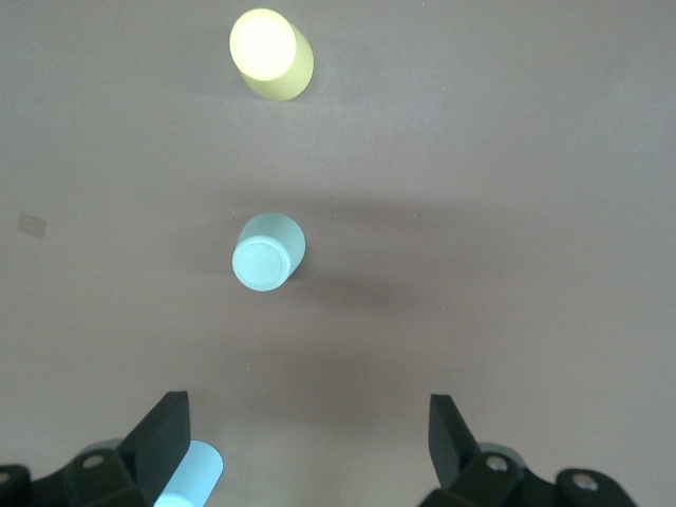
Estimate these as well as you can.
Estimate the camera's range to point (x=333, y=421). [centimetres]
54

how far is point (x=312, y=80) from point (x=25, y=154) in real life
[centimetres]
33

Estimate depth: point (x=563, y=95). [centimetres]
43

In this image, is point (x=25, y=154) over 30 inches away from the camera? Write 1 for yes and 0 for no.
0

